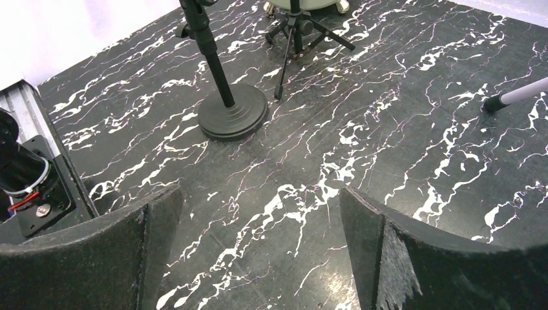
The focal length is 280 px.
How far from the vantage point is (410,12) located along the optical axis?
0.529 meters

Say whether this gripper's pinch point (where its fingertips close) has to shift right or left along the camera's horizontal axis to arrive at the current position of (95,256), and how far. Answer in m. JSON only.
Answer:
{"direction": "left", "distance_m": 0.042}

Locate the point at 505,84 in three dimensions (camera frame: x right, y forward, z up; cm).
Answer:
(33.0, 39.5, 10.5)

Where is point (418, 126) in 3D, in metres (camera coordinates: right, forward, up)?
(0.195, 0.377, 0.042)

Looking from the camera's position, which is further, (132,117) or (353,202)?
(132,117)

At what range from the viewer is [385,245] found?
0.298 feet

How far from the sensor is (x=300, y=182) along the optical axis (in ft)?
1.173

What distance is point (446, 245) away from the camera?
6.7 cm

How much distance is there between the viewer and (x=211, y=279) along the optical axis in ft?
1.003

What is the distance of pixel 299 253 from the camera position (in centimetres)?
30.7

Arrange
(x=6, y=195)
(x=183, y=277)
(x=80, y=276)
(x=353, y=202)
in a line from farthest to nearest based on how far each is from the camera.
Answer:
(x=6, y=195), (x=183, y=277), (x=353, y=202), (x=80, y=276)

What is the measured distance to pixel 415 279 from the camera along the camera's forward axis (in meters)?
0.072

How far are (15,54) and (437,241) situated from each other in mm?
781

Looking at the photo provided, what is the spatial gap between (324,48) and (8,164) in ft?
1.661

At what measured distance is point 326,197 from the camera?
340 millimetres

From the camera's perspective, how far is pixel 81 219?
0.383m

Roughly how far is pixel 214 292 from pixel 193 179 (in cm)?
15.1

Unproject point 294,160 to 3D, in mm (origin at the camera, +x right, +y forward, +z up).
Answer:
(27, 378, -4)

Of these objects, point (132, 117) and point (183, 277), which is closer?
point (183, 277)

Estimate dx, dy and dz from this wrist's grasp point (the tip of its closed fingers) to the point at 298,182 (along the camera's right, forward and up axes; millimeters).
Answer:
(39, 209, -14)

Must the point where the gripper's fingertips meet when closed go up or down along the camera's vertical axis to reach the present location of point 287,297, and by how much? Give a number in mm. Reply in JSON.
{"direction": "down", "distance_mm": 125}

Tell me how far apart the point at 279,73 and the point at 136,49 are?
345 mm

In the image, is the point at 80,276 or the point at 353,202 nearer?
the point at 80,276

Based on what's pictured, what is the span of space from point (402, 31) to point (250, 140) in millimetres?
344

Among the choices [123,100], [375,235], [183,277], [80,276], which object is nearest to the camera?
[80,276]

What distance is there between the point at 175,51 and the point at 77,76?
0.707 feet

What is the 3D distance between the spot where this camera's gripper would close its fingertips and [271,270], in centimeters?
18.5
